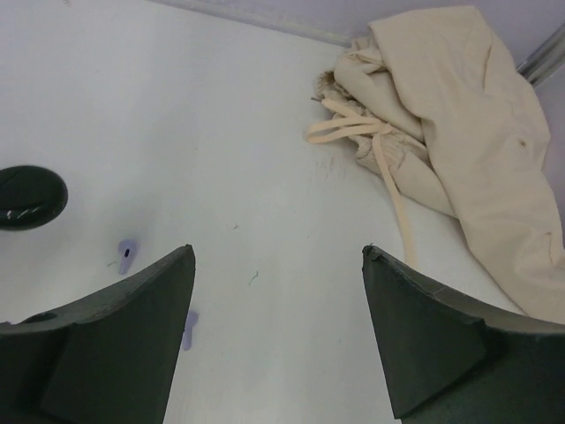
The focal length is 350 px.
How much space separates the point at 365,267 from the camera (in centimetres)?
14.4

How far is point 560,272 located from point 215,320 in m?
0.375

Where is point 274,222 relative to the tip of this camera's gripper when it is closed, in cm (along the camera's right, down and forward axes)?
(-0.6, -0.7, 23.3)

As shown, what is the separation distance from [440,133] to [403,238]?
0.441ft

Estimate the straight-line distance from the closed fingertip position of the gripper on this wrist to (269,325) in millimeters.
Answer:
204

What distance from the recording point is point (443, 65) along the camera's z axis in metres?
0.441

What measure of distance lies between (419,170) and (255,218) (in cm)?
20.6

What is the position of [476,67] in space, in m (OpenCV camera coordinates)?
(0.270, -0.203, 0.475)

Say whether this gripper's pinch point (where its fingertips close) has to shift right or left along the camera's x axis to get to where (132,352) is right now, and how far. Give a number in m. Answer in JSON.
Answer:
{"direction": "left", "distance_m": 0.036}

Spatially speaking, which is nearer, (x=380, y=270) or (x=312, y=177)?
(x=380, y=270)

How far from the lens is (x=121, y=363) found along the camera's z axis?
81 mm

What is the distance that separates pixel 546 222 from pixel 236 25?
1.596 feet

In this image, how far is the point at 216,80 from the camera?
45.4cm

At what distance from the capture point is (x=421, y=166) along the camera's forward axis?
0.416 meters

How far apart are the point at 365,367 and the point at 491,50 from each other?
0.459 m

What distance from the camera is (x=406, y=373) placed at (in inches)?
3.87

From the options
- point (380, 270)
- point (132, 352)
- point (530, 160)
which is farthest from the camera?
point (530, 160)

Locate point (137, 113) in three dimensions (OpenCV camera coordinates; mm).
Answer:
(-171, -117, 403)

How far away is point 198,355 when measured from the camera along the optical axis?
1.002ft

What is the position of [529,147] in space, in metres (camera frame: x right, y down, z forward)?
(0.322, -0.085, 0.445)

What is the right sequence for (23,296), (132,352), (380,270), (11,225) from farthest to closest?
(23,296), (11,225), (380,270), (132,352)

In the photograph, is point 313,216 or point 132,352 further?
point 313,216

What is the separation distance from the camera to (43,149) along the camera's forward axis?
1.167ft

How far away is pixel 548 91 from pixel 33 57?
28.45 inches

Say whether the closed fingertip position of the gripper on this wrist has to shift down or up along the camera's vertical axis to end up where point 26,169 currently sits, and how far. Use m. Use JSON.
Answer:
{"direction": "up", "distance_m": 0.046}

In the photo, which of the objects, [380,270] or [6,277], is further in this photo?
[6,277]

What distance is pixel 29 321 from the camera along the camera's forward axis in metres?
0.073
